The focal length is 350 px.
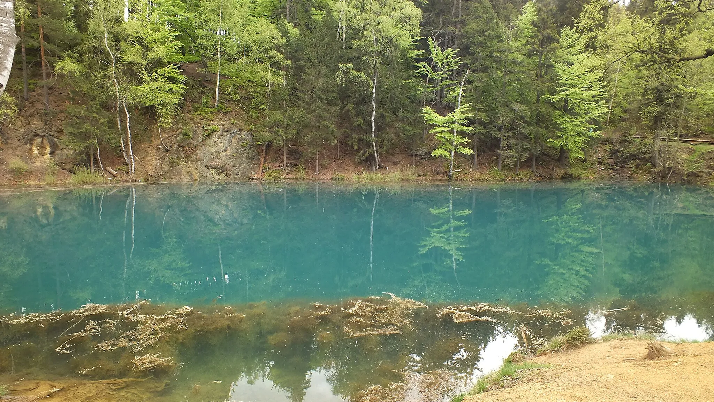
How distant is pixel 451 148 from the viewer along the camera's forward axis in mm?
29375

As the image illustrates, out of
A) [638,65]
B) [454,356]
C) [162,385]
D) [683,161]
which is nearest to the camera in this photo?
[162,385]

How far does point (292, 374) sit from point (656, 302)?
8.39 meters

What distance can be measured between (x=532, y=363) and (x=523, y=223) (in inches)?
505

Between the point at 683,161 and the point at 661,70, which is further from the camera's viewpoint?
the point at 683,161

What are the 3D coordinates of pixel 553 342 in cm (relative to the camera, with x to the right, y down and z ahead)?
(320, 232, 573)

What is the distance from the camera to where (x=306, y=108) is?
28.6 metres

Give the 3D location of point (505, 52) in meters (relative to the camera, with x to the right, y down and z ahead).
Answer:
(11.83, -11.90, 27.95)

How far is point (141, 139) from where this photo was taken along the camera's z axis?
26.2 meters

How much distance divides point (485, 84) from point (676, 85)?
13170 mm

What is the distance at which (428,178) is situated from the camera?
30.0m

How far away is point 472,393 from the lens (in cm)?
424

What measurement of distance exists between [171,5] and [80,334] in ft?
101

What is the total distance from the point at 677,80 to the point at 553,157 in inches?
394

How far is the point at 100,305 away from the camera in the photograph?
24.7 ft

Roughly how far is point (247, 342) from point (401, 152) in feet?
91.1

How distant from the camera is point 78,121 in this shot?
2227cm

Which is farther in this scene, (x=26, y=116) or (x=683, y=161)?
(x=683, y=161)

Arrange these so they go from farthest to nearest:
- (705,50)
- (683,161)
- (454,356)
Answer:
1. (683,161)
2. (705,50)
3. (454,356)

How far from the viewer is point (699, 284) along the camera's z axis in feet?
30.4

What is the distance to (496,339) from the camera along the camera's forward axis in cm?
634

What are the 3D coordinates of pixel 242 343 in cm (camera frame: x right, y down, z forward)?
(-202, 250, 617)

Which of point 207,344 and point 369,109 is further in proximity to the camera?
point 369,109
